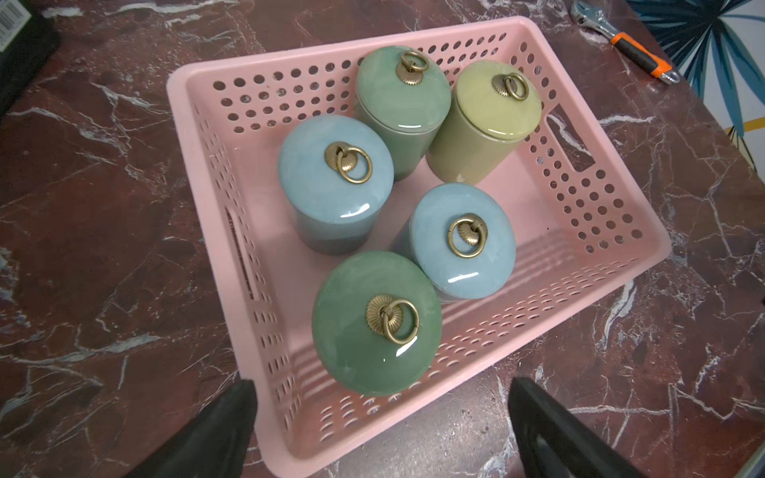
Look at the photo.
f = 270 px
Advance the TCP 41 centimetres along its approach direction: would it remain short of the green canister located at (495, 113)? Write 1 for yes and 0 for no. 0
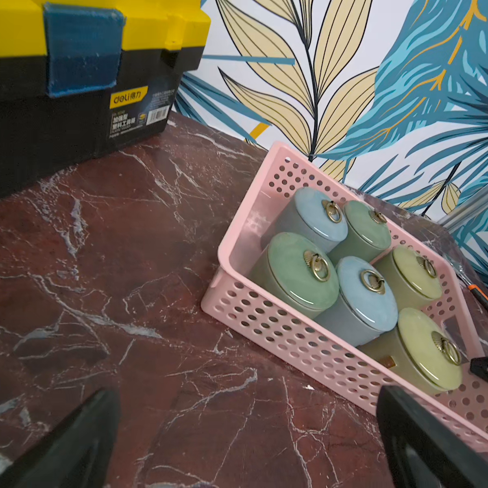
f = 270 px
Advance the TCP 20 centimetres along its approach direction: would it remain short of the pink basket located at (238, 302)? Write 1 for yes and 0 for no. 0
